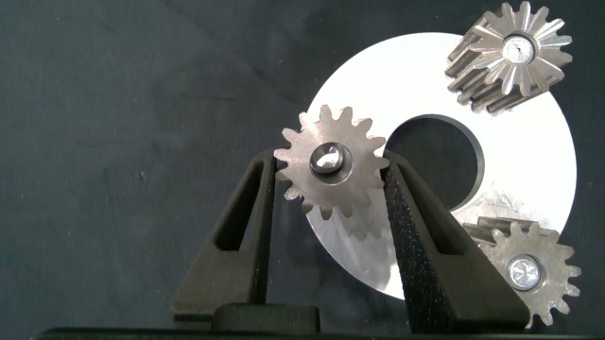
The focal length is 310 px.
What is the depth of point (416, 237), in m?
0.085
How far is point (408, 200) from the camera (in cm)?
9.4
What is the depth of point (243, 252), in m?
0.075
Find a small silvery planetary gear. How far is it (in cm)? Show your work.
Location: (333, 161)
Endpoints: (324, 105), (336, 206)
Span in pixels = sqrt((336 - 324)**2 + (206 - 105)**2) = 102 px
True span ~ 3.7 cm
Distance = focal length * true span / span in pixels = 310 * 3.7 / 102 = 11.2 cm
